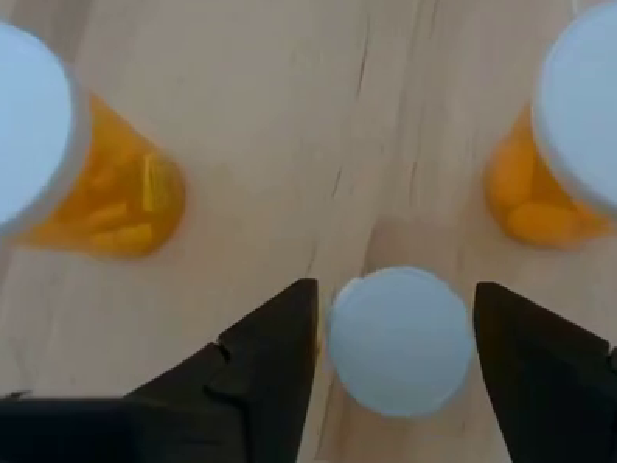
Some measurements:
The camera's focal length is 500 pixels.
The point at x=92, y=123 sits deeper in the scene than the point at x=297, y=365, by 23 mm.
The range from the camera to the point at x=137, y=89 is 172 mm.
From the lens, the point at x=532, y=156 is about 104 mm away.
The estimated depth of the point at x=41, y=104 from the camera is 100 mm.
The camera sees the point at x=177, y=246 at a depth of 162 mm.
